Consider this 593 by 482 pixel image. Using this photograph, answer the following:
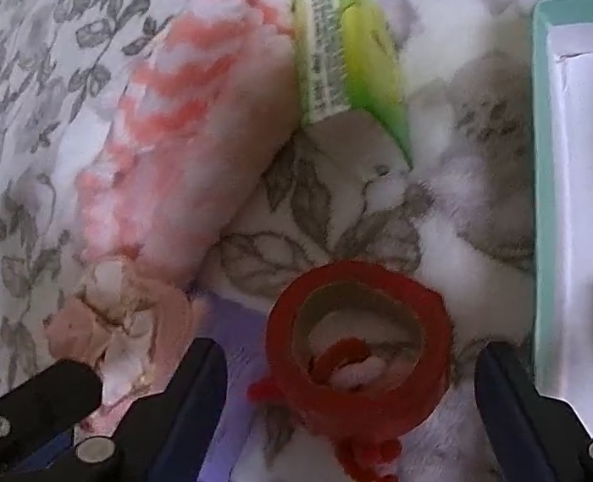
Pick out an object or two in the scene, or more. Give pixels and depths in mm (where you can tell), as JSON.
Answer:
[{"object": "red tape roll", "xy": [421, 378]}, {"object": "towel", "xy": [183, 124], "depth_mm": 182}, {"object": "green box", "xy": [353, 56], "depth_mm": 144}, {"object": "cloth", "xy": [115, 327], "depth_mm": 183}, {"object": "teal-rimmed tray", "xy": [540, 208], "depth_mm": 119}]

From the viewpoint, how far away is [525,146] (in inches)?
6.04

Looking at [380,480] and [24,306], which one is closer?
[380,480]

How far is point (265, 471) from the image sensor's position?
7.02 inches

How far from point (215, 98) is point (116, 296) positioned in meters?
0.081

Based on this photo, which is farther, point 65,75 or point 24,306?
point 65,75

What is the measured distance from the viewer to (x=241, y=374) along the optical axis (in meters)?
0.184

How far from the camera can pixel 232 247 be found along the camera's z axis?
0.694 ft

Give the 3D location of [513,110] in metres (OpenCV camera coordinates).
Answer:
(0.072, -0.043, 0.159)

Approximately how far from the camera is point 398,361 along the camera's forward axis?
0.160m

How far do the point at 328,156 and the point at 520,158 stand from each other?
0.239 ft

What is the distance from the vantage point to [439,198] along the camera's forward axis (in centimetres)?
16.7

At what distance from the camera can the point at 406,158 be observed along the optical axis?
16.6 cm

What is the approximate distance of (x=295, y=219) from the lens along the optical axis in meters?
0.198

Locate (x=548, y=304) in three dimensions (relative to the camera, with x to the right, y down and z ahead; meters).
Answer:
(0.061, 0.016, 0.116)

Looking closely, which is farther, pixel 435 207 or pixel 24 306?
pixel 24 306

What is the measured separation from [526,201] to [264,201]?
102mm

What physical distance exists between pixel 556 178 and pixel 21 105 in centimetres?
40.7
